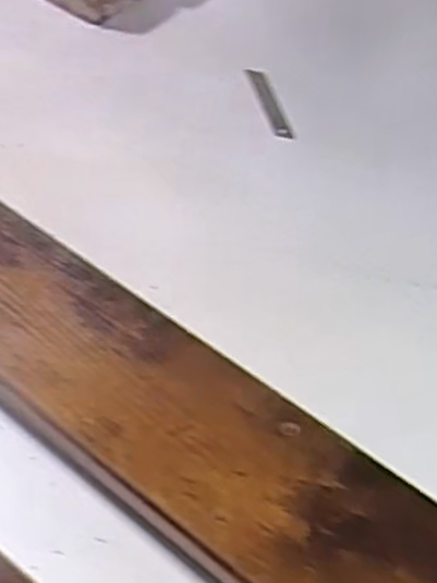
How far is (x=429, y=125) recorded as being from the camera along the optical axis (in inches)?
27.11

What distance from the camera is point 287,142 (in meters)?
0.659

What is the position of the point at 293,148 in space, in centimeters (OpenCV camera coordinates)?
(6.6, -12.6, 65.4)

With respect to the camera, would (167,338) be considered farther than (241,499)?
Yes

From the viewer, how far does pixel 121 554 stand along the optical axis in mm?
436

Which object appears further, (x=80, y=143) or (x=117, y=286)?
(x=80, y=143)

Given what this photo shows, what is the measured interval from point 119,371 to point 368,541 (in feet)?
0.560

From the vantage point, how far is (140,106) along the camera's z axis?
2.151 feet

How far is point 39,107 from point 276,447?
42.3 centimetres

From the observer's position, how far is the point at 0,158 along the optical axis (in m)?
0.629

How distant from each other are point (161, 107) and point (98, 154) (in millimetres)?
76

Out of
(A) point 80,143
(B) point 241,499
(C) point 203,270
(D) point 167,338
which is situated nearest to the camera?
(B) point 241,499

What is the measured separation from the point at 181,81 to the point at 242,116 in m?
0.067

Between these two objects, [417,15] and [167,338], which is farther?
[417,15]

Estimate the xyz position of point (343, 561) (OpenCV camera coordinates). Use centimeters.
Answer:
(6.5, 14.1, 38.2)

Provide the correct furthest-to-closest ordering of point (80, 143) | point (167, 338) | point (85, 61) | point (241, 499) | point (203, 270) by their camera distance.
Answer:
point (85, 61)
point (80, 143)
point (203, 270)
point (167, 338)
point (241, 499)

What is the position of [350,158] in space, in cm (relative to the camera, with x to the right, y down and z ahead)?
(11.3, -11.4, 64.1)

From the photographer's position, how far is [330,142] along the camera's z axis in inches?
25.81

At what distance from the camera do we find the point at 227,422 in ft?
1.389

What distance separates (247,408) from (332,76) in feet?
1.280

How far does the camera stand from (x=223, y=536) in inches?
15.17

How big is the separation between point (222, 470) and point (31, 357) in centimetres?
13.8

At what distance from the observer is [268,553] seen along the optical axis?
382 millimetres
